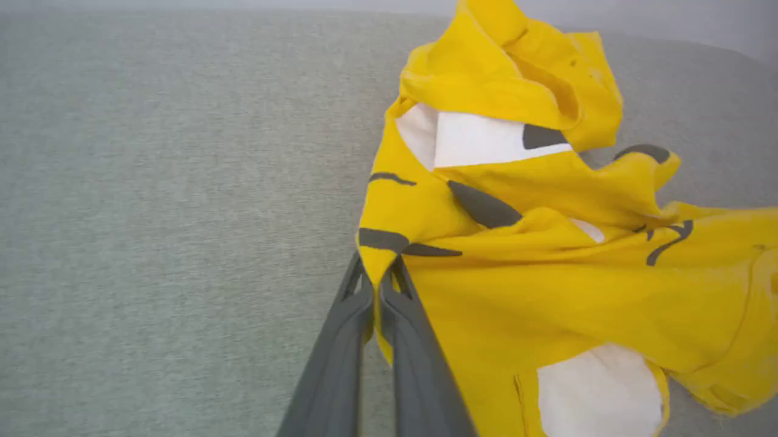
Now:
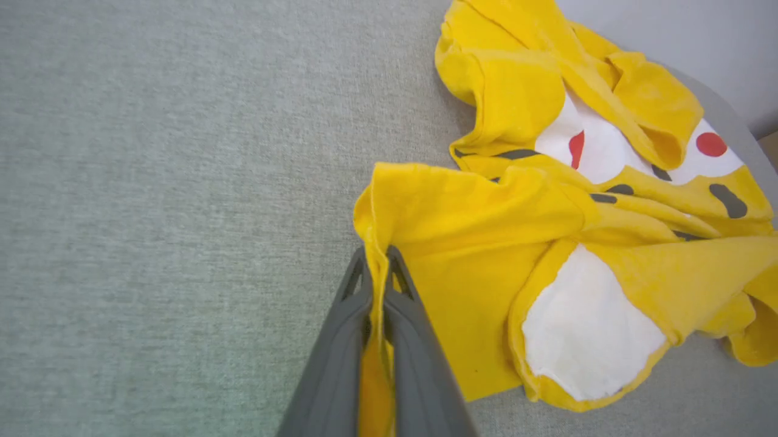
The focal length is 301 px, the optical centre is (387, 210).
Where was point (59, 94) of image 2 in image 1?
[60, 365]
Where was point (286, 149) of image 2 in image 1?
[283, 367]
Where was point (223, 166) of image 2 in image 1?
[226, 409]
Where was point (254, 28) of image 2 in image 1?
[228, 214]
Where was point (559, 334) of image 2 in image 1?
out of view
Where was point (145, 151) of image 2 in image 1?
[151, 413]
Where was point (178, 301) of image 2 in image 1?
out of view
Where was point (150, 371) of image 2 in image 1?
out of view
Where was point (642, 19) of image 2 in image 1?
out of view
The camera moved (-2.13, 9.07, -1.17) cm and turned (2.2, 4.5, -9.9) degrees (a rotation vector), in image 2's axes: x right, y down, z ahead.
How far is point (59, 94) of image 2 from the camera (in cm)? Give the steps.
In image 1: (60, 365)
Lens distortion: too large to triangulate
Depth by eye ≈ 11.3 cm
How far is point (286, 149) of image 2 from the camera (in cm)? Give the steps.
In image 1: (283, 367)
Lens distortion: small
With the camera's turn undone = (283, 367) rotated by (-2.2, -4.5, 9.9) degrees = (225, 364)
Shift in y = 364 - 149 = 215 px
Pixels from centre = 364 - 210 = 154 px
Depth = (focal length * move down - pixels from centre * move ahead) / shift = (301 * 9.07 - 154 * (-1.17)) / 215 = (2730.07 - (-180.18)) / 215 = 2910.25 / 215 = 13.5 cm
